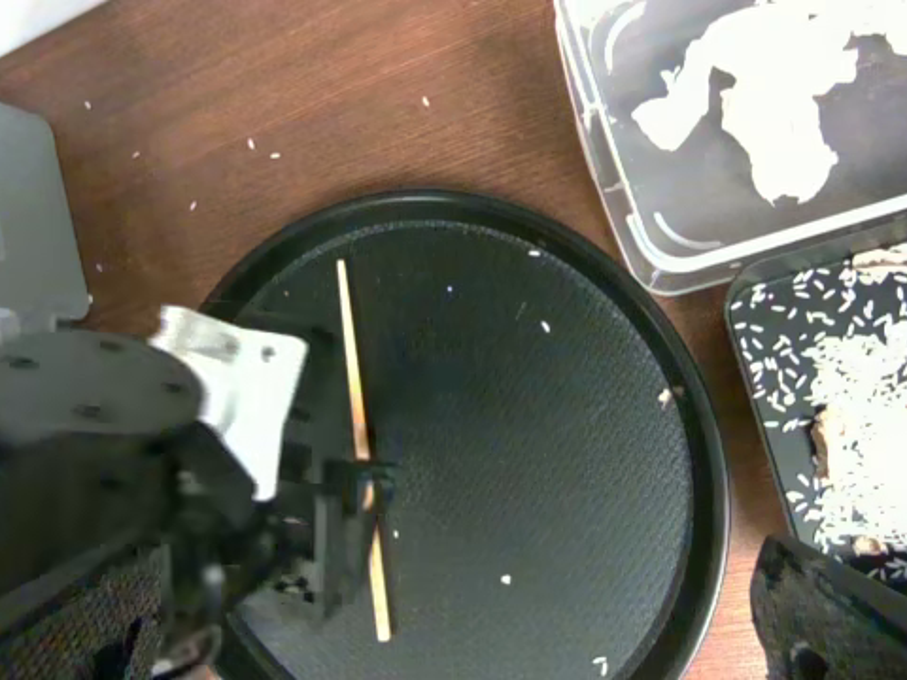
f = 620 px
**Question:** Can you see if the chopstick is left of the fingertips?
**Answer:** Yes

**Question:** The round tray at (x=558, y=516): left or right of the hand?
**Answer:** Right

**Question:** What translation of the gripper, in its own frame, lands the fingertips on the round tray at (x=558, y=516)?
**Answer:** 5.7 centimetres to the right, 17.2 centimetres down, 21.0 centimetres forward

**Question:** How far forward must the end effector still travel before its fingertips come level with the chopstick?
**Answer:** 30.9 centimetres

